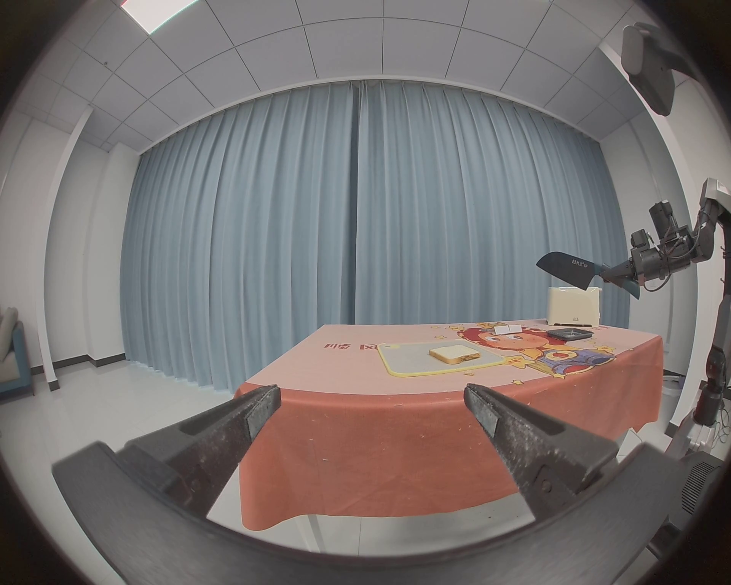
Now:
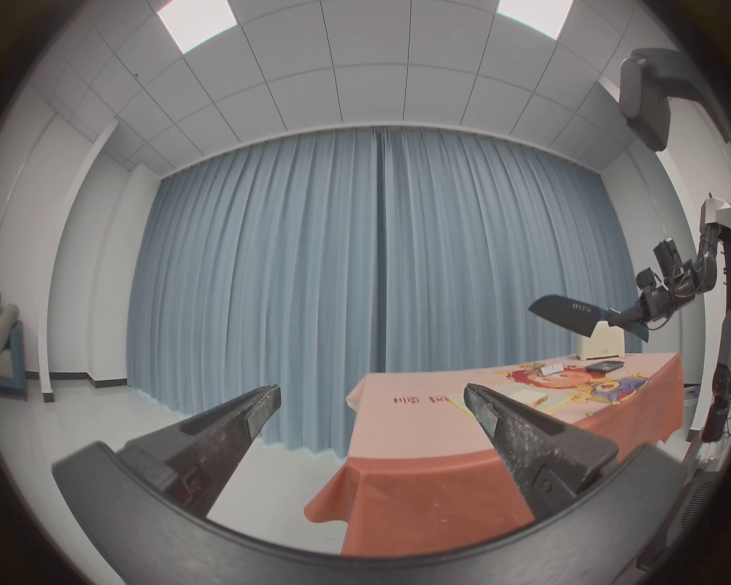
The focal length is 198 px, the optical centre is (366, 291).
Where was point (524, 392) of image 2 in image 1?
[459, 347]
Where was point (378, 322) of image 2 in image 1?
[349, 279]
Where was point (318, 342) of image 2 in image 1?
[292, 299]
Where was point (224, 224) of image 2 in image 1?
[201, 191]
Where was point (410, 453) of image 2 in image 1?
[296, 386]
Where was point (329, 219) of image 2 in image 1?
[302, 178]
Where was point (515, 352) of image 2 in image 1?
[490, 312]
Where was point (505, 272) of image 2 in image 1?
[482, 231]
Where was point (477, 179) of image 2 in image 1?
[459, 134]
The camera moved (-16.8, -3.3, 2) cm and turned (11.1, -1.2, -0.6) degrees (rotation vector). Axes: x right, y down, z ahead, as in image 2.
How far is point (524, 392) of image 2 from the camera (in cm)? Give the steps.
Same point in image 1: (459, 347)
Lens distortion: too large to triangulate
Depth by eye: about 37.0 cm
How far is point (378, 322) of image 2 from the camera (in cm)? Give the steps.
Same point in image 1: (349, 279)
Lens distortion: small
Corrected for the turn = (349, 279) rotated by (-11.1, 1.2, 0.6) degrees = (353, 317)
Disparity in x = 353 - 378 = -25 px
Pixels from centre = 353 - 366 = -13 px
Depth = (focal length * move right - pixels from centre * move ahead) / disparity = (198 * (-16.8) - (-13) * 2) / (-25) = (-3326.4 - (-26)) / (-25) = -3300.4 / (-25) = 132.0 cm
